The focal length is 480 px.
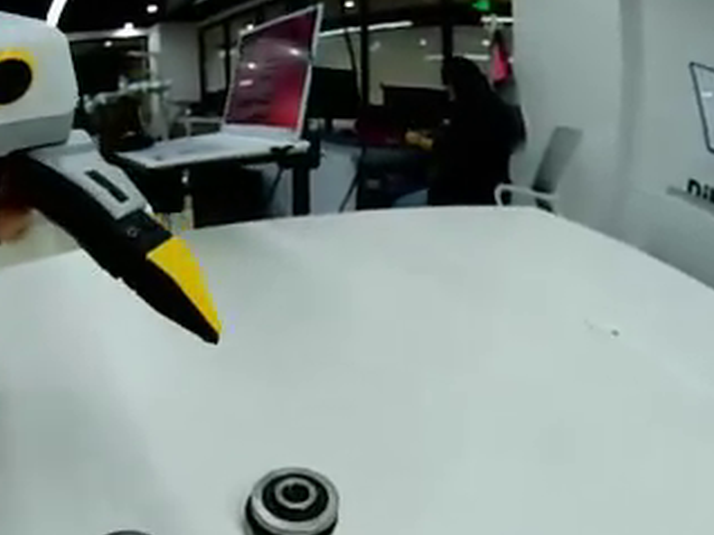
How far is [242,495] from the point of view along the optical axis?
213 millimetres

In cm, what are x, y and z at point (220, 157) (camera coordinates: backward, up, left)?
(-67.5, 16.8, 19.5)

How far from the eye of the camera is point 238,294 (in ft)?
1.465

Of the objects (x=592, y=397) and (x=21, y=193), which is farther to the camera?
(x=592, y=397)

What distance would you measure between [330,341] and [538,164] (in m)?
2.164

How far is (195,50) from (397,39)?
2548 millimetres

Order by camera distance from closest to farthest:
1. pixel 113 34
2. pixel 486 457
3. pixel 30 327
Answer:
pixel 486 457 < pixel 30 327 < pixel 113 34

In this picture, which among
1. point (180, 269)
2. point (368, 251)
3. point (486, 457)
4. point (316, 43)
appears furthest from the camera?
point (316, 43)

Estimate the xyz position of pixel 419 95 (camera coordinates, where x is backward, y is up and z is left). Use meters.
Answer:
(-3.188, 1.210, -0.494)

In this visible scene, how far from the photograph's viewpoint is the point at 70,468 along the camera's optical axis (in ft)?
0.671

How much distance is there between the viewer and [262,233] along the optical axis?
0.647 meters

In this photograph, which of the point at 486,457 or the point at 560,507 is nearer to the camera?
the point at 560,507

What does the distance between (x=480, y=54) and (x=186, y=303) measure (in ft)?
11.679

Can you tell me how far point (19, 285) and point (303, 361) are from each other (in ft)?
1.126

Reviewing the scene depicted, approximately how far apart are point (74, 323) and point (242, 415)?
198 millimetres

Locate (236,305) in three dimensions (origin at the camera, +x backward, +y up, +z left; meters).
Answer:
(-0.421, -0.034, 0.110)

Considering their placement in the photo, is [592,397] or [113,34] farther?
[113,34]

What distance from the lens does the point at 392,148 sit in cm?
217.1

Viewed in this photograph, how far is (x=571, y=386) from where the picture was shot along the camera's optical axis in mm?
368

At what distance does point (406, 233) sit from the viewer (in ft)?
2.412

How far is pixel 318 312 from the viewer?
16.85 inches

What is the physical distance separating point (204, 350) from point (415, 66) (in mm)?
3792

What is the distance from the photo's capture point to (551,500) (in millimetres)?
240
